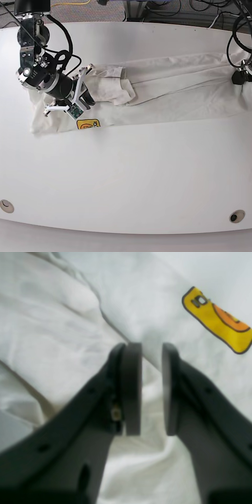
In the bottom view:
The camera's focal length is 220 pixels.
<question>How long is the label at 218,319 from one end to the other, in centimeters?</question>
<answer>8.0</answer>
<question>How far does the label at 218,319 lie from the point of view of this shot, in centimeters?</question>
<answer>21.2</answer>
